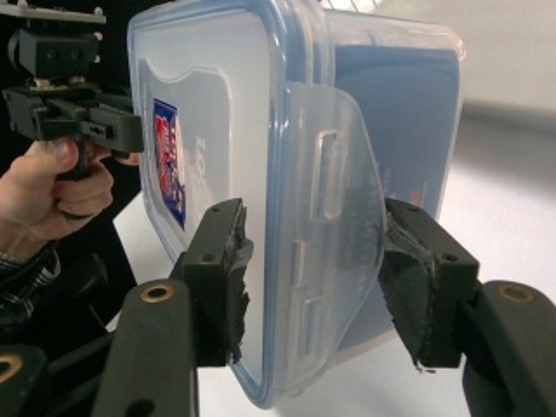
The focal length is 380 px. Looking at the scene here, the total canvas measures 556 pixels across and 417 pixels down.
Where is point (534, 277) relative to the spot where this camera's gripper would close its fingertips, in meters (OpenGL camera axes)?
(0.122, -0.029, -0.079)

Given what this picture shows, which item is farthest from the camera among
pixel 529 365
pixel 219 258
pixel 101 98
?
pixel 101 98

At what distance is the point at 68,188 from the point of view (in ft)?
0.96

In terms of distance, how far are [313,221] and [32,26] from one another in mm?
278

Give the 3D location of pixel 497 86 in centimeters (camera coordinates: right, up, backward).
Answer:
(15.2, 8.5, -25.9)

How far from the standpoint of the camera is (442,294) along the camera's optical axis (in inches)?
2.88

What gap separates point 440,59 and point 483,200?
15.4 cm

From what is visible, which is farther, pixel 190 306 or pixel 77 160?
pixel 77 160

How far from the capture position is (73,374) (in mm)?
58

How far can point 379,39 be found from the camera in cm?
9.3

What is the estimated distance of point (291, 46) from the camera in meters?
0.08

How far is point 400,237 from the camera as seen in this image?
0.293 ft

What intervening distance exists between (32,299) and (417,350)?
40.1 cm

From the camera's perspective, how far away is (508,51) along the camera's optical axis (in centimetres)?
27.1

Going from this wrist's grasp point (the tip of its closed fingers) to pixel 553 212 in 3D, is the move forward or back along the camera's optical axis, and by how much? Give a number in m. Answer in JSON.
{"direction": "forward", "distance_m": 0.091}

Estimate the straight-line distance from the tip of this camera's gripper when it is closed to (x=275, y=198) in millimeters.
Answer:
30

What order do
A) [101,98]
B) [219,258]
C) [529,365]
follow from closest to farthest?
[529,365], [219,258], [101,98]

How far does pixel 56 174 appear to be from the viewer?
0.27m

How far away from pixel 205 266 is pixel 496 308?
0.05 meters

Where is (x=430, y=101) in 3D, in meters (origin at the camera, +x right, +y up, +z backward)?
(0.046, 0.032, -0.113)

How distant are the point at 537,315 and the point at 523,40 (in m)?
0.28

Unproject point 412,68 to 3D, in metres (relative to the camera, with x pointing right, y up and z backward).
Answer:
(0.036, 0.037, -0.100)

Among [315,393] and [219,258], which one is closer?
[219,258]

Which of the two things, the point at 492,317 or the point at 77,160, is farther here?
the point at 77,160

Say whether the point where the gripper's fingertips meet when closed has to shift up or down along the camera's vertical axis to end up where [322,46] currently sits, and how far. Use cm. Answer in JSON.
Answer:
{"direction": "up", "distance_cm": 4.1}

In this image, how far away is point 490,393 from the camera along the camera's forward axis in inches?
2.51

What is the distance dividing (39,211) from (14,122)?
0.07 meters
